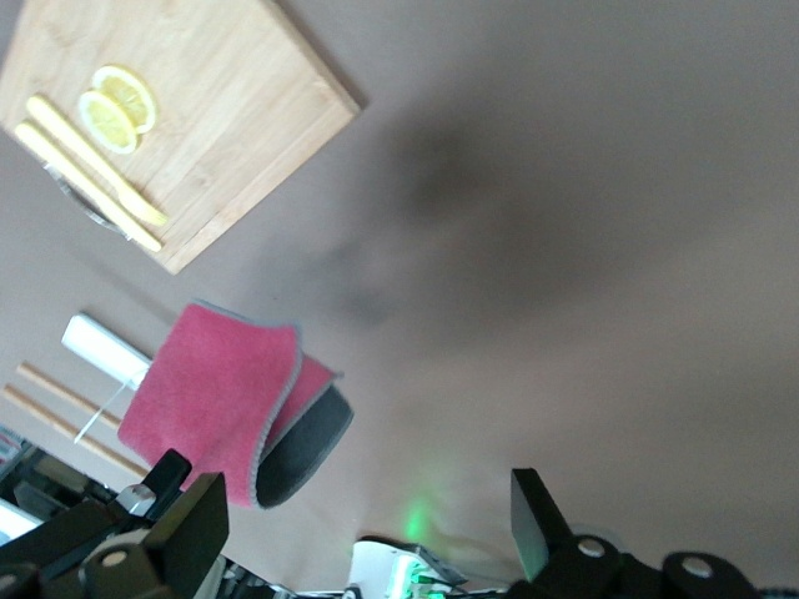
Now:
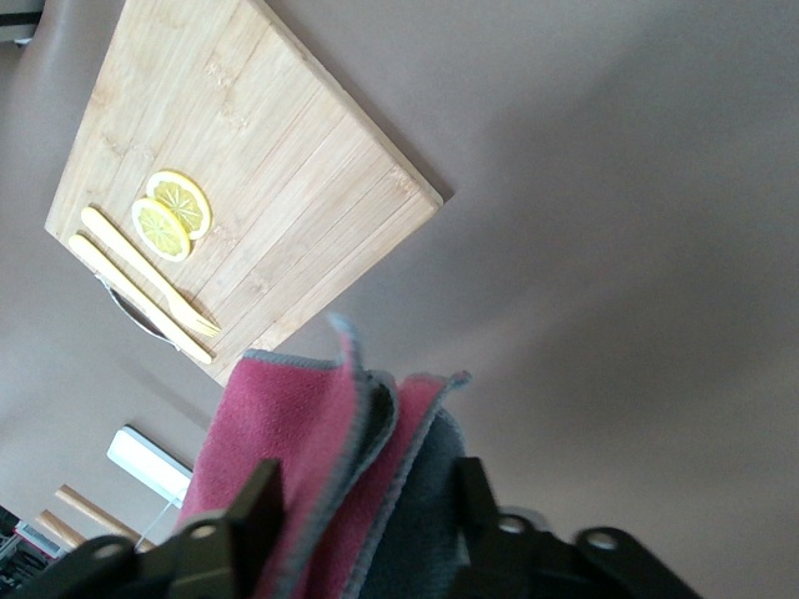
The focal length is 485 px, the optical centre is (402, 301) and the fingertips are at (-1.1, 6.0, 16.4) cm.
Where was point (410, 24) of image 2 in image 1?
out of view
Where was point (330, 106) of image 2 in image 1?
[261, 17]
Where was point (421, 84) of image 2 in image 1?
[340, 3]
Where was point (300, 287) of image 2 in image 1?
[239, 182]
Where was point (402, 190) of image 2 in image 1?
[325, 98]
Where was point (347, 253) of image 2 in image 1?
[279, 152]
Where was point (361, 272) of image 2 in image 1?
[291, 170]
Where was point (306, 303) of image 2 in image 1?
[245, 196]
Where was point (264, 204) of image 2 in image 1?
[205, 103]
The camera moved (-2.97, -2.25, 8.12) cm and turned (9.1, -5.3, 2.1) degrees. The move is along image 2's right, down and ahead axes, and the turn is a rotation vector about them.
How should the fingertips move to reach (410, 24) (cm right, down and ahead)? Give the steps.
In image 1: out of view, so can't triangulate
Depth by eye ≈ 28.0 cm
Right of the camera ≈ 0.4 cm
Down from the camera ≈ -16.2 cm
Offset = (right, down, depth) − fingertips = (0.4, -16.2, 28.0) − (-1.1, 6.0, 16.4) = (1.5, -22.2, 11.6) cm
Would the fingertips close on that exact spot? no
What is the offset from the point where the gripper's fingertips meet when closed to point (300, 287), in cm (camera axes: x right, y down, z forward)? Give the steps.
In image 1: (239, 182)
Lens distortion: small, but the point shifts too little to triangulate reliably
Depth by eye ≈ 40.1 cm
Right of the camera = (x − centre x) × depth / focal length = (300 − 402) × 40.1 / 485 = -8.4 cm
Down from the camera = (y − centre y) × depth / focal length = (287 − 301) × 40.1 / 485 = -1.2 cm
Offset = (right, down, depth) − fingertips = (-8.4, -1.2, 40.1) − (-1.1, 6.0, 16.4) = (-7.3, -7.2, 23.7) cm
Would the fingertips close on that exact spot? no
